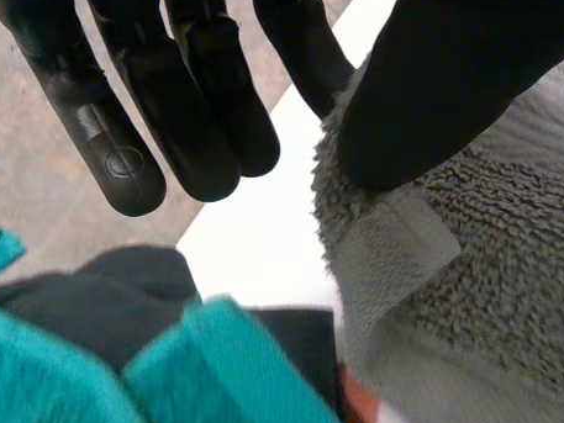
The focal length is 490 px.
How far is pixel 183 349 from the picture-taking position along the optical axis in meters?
0.128

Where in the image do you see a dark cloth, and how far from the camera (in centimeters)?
(103, 300), 15.5 centimeters

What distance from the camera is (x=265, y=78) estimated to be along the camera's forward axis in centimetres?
55.3

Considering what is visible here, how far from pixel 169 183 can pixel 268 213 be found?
19.4cm

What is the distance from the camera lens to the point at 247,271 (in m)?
0.360

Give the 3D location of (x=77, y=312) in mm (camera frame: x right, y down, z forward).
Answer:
(-65, 32, 152)

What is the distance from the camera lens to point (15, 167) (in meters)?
0.484

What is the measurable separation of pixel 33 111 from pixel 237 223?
0.243 metres

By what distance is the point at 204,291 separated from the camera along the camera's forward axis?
0.405 meters

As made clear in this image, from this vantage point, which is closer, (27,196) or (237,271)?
(237,271)

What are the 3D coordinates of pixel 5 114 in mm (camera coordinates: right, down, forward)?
(-276, -97, 470)

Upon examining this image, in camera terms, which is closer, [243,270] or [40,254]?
[243,270]

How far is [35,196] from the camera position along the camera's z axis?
49.7 centimetres

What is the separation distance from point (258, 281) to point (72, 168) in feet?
0.923

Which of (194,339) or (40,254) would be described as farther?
(40,254)

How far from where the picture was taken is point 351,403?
0.199 m

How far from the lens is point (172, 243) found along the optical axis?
0.558 metres

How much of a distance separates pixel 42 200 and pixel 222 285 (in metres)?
0.249
